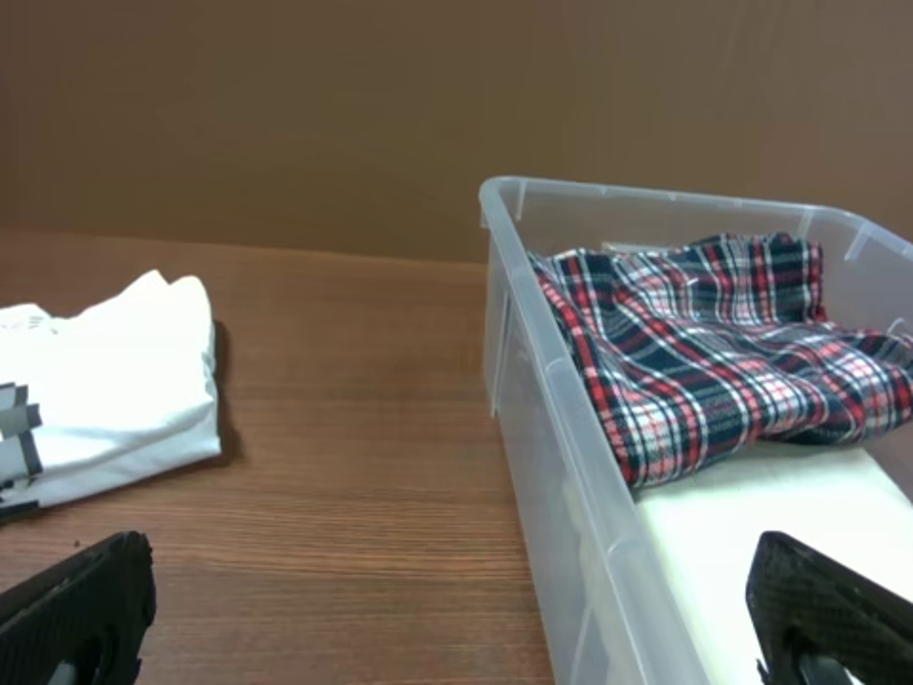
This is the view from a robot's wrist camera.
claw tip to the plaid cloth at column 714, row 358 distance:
25.7 cm
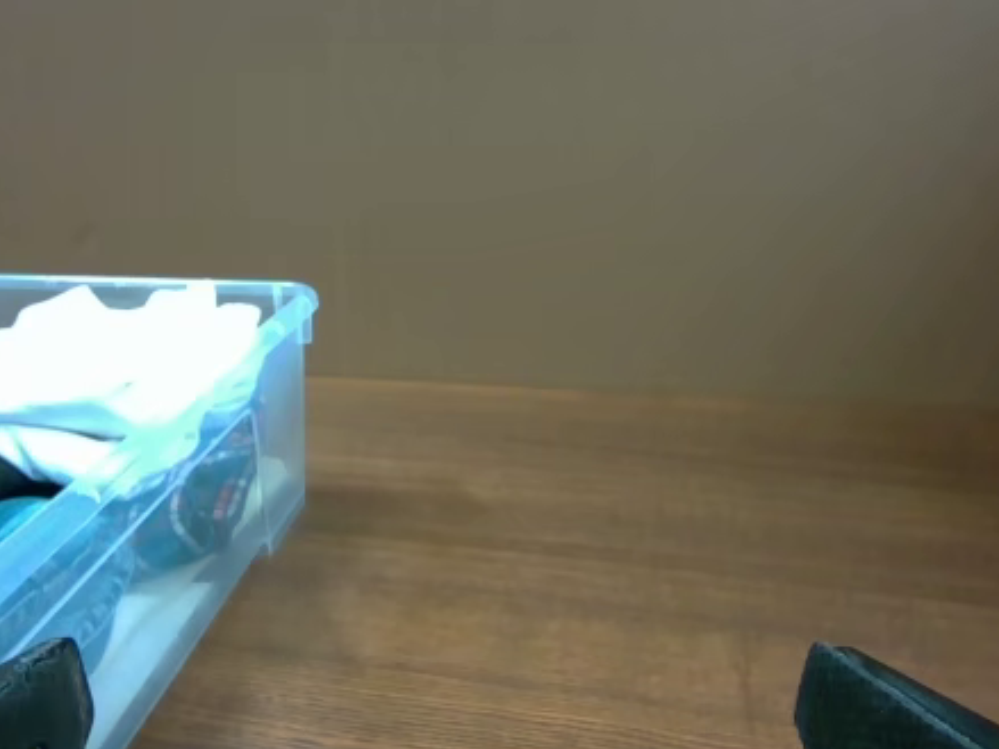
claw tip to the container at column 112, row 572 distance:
23.1 cm
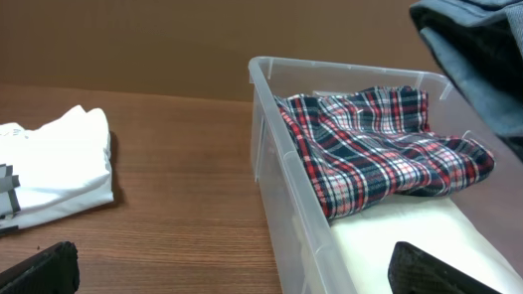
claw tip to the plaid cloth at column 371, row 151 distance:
25.7 cm
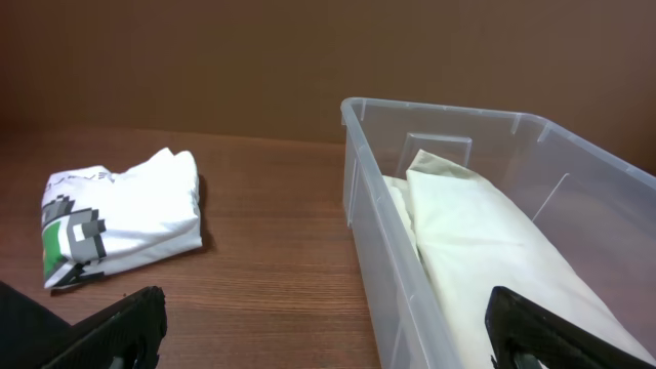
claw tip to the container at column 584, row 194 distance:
37.4 cm
